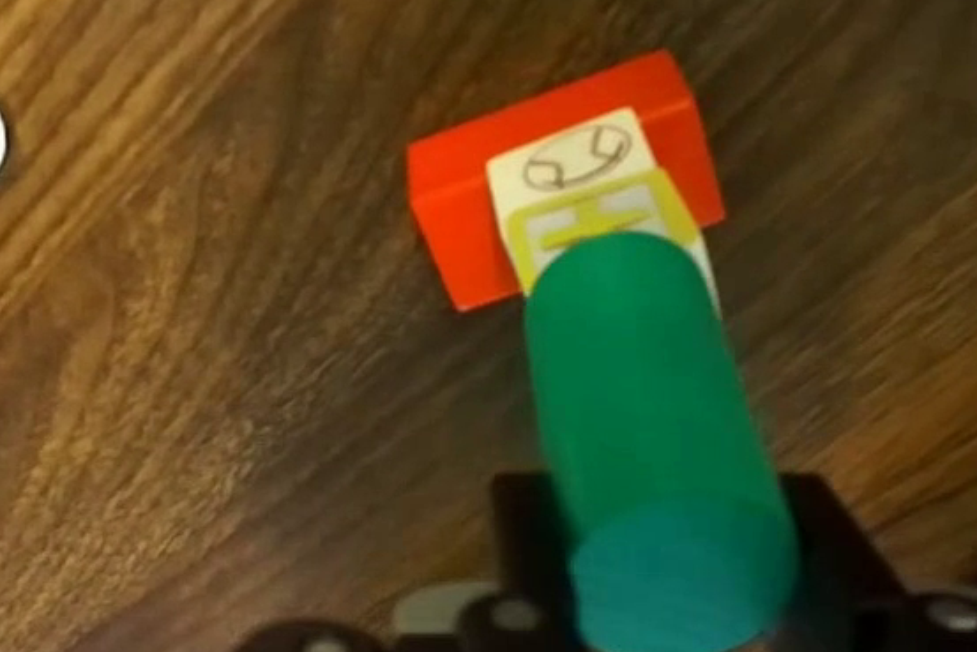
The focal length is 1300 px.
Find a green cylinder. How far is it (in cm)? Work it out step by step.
Pixel: (681, 530)
Edge pixels: (550, 469), (756, 426)
Apparent span = √((756 − 550)² + (469 − 426)²) = 210 px
Actual span ≈ 2.6 cm
Depth = focal length × actual span ÷ apparent span = 1300 × 2.6 ÷ 210 = 16.1 cm
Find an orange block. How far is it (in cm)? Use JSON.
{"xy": [642, 85], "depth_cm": 26.2}
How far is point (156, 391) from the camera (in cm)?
32.2
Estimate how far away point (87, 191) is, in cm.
28.9
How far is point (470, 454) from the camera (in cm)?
33.8
